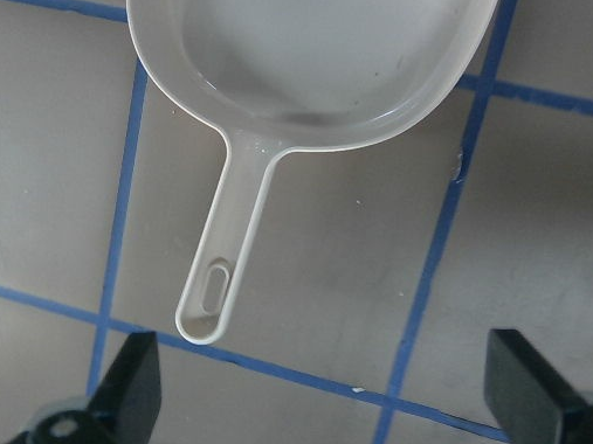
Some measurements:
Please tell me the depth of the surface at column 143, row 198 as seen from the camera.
Roughly 16.1 inches from the viewpoint.
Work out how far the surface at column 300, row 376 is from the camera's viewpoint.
Estimated at 16.5 inches.
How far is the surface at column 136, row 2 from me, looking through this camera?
Approximately 13.1 inches.
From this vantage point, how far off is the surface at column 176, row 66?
About 14.3 inches.
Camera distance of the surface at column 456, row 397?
I'd estimate 16.0 inches.
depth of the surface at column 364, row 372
Around 16.2 inches.
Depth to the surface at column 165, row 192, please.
Maybe 16.0 inches.
